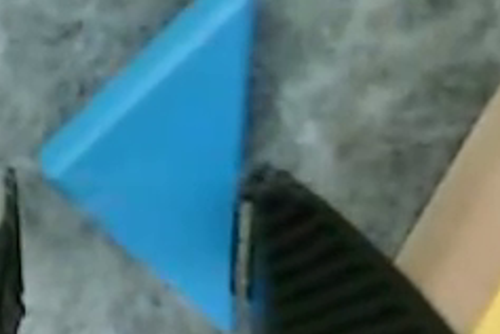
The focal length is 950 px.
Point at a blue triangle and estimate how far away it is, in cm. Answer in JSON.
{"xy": [169, 136], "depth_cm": 11.5}
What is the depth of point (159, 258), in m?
0.121
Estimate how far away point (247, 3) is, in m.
0.110
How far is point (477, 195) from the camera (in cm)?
11.9
